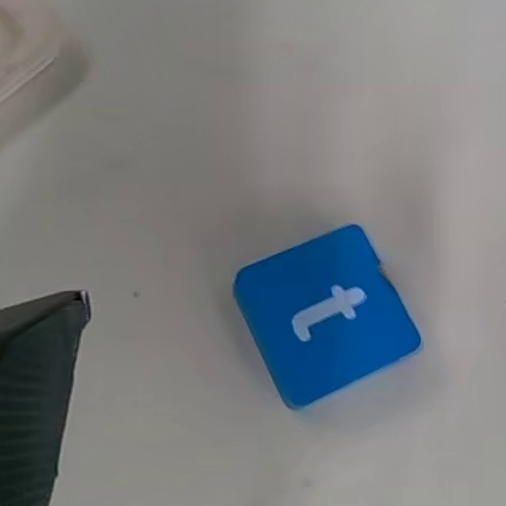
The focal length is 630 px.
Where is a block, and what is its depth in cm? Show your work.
Pixel: (328, 317)
Endpoints: (292, 249), (358, 380)
Span in pixels = √((358 - 292)² + (380 - 249)²) = 147 px
Real span ≈ 3.4 cm
Distance from the camera = focal length · real span / span in pixels = 630 · 3.4 / 147 = 14.6 cm
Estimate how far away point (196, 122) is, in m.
0.179
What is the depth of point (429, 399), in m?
0.156
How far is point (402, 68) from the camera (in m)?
0.192
